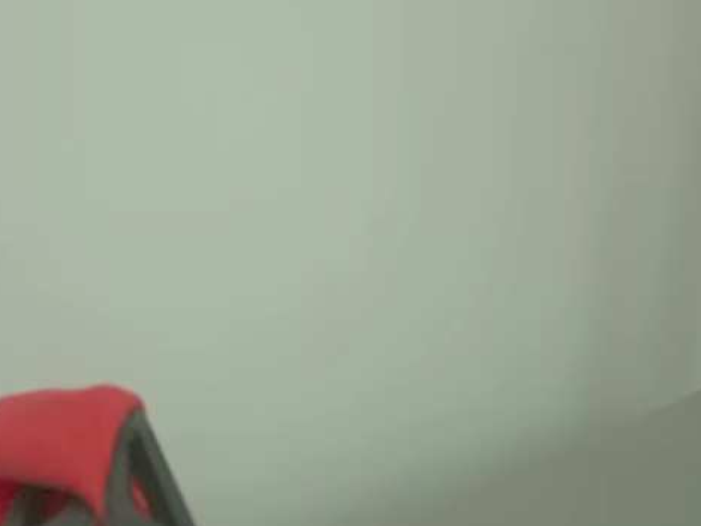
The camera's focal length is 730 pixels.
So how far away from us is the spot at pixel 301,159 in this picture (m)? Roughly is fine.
0.85 metres
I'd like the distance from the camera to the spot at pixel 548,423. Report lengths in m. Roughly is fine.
1.21 metres
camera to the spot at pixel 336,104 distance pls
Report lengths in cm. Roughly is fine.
88 centimetres
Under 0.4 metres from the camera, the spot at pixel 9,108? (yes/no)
No
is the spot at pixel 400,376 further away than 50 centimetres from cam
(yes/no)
Yes
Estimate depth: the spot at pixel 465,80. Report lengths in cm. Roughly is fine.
101 centimetres
